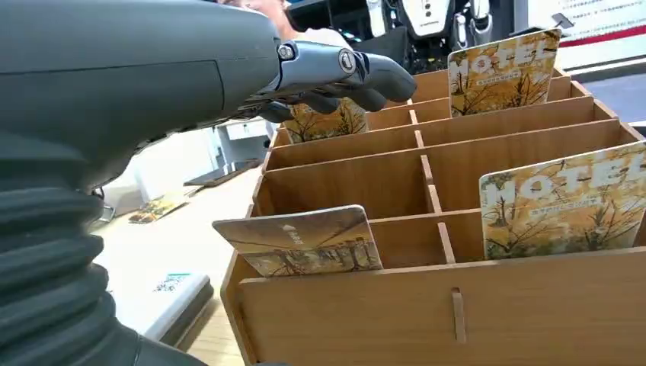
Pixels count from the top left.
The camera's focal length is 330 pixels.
Between the point at (594, 271) and the wooden divider box at (426, 229), what's the distance (inches)? 2.5
Estimate the camera's range to the wooden divider box at (426, 229). Report lengths in inches. 5.9
What is the distance between the camera and the point at (395, 131) (inches)? 8.1
